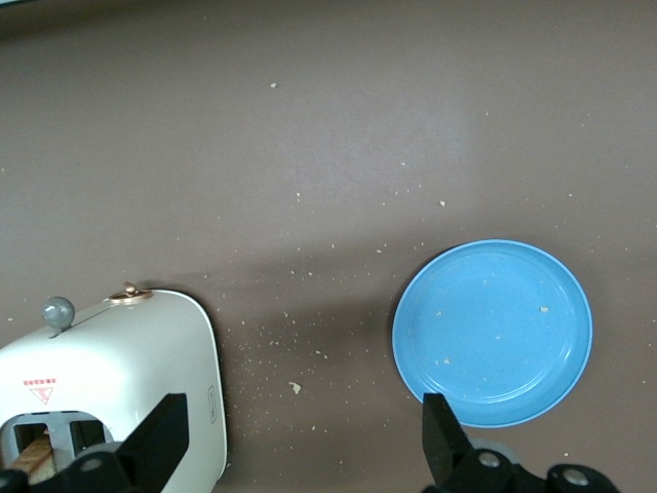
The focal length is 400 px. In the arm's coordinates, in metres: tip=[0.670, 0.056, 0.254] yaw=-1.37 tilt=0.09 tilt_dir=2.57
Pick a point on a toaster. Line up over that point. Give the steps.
Toaster: pixel (83, 379)
Going straight down, the gripper lands at: (337, 272)
Offset right in the picture: about -0.171 m
Offset up in the picture: about -0.041 m
Picture right, in the arm's axes = (cos(yaw), sin(yaw)) = (cos(-1.37), sin(-1.37)) = (0.199, -0.980)
Picture up, in the arm's axes = (-sin(yaw), cos(yaw)) = (0.980, 0.199)
Move = offset right * picture right + offset up * picture up = -0.171 * (0.199, -0.980) + (-0.041) * (0.980, 0.199) = (-0.074, 0.159) m
Goal = tip + move = (0.670, 0.056) + (-0.074, 0.159) = (0.596, 0.215) m
Length of the move = sqrt((-0.074)^2 + 0.159^2) = 0.175 m
Lined up before the move (within 0.02 m)? 0.175 >= 0.02, so no
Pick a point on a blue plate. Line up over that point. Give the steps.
Blue plate: pixel (494, 326)
Going straight down, the gripper lands at: (337, 272)
Offset right in the picture: about 0.164 m
Offset up in the picture: about -0.059 m
Picture right, in the arm's axes = (cos(yaw), sin(yaw)) = (cos(-1.37), sin(-1.37)) = (0.199, -0.980)
Picture up, in the arm's axes = (-sin(yaw), cos(yaw)) = (0.980, 0.199)
Move = offset right * picture right + offset up * picture up = 0.164 * (0.199, -0.980) + (-0.059) * (0.980, 0.199) = (-0.025, -0.172) m
Goal = tip + move = (0.670, 0.056) + (-0.025, -0.172) = (0.645, -0.116) m
Length of the move = sqrt((-0.025)^2 + (-0.172)^2) = 0.174 m
Lined up before the move (within 0.02 m)? 0.174 >= 0.02, so no
